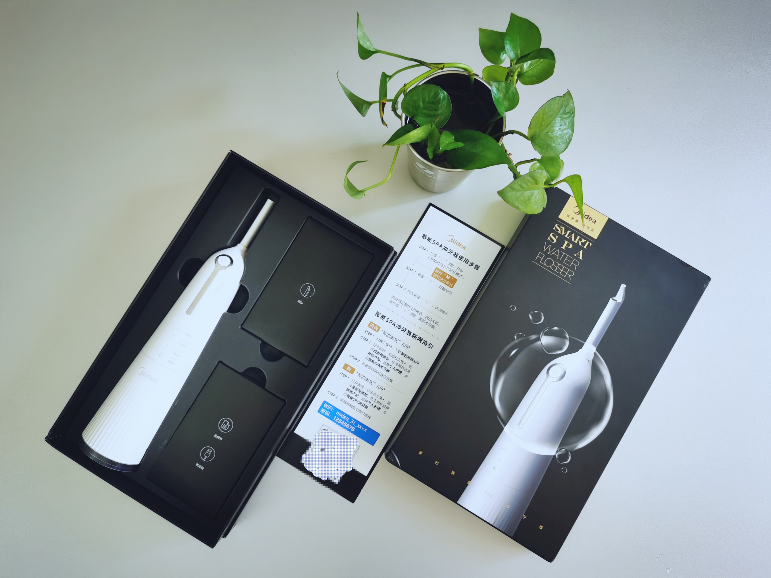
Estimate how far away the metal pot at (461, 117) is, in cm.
55.7
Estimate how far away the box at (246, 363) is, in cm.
56.0
